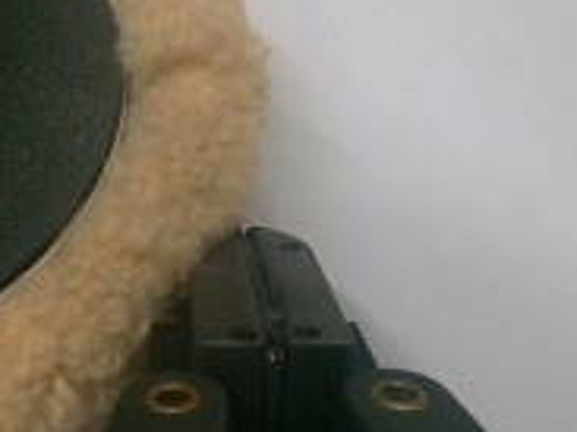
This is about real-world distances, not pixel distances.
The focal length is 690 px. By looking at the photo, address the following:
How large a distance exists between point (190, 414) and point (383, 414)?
0.061ft

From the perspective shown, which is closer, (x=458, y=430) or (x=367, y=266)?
(x=458, y=430)

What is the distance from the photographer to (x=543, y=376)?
12.1 cm

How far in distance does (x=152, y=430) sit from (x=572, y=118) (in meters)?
0.118

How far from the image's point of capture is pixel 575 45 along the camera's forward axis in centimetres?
16.0

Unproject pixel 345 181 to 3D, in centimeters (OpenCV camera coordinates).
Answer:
(1.0, -0.6, 13.3)

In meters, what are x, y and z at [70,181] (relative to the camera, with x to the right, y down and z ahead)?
(-0.033, -0.005, 0.100)

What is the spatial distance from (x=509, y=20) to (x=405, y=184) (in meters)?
0.051

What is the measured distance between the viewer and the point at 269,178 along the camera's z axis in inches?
5.15

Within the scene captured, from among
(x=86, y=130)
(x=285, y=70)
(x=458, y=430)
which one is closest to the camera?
(x=458, y=430)

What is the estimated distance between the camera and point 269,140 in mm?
135

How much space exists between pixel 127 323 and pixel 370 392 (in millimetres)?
34

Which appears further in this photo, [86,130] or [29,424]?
[86,130]

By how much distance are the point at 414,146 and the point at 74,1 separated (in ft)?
0.232

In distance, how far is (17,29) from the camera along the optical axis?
0.391 ft

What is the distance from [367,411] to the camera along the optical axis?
0.068 meters

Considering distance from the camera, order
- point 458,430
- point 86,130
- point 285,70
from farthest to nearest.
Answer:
point 285,70
point 86,130
point 458,430

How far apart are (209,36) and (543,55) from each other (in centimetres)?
8.0

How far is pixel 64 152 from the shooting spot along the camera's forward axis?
4.07 inches

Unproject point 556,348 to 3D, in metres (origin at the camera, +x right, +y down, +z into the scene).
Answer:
(0.045, 0.023, 0.124)

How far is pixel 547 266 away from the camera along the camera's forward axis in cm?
13.1

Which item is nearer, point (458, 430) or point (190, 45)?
point (458, 430)

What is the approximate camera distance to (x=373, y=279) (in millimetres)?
124
